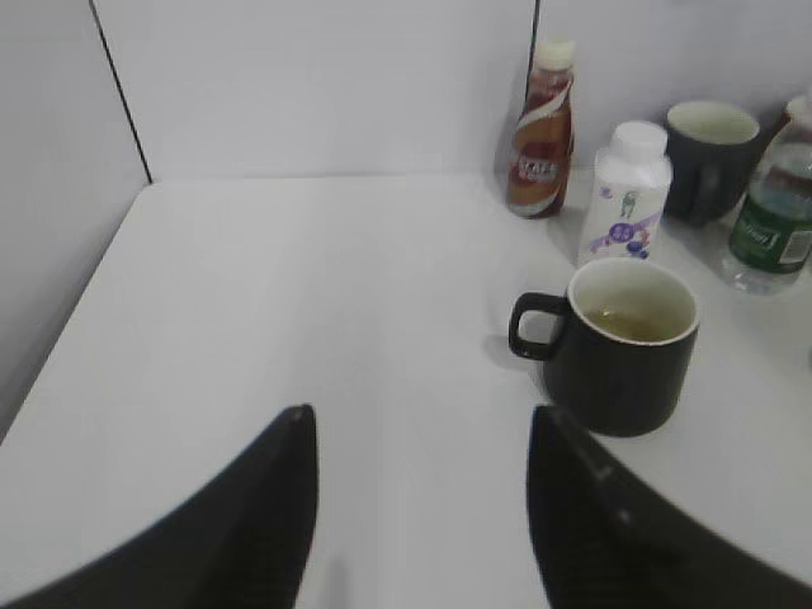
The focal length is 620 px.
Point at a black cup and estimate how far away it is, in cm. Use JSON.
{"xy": [632, 343], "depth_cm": 36.7}
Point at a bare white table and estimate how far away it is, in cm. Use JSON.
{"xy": [279, 292], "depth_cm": 53.1}
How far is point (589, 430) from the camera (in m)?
0.42
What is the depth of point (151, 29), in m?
0.57
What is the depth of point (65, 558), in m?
0.36
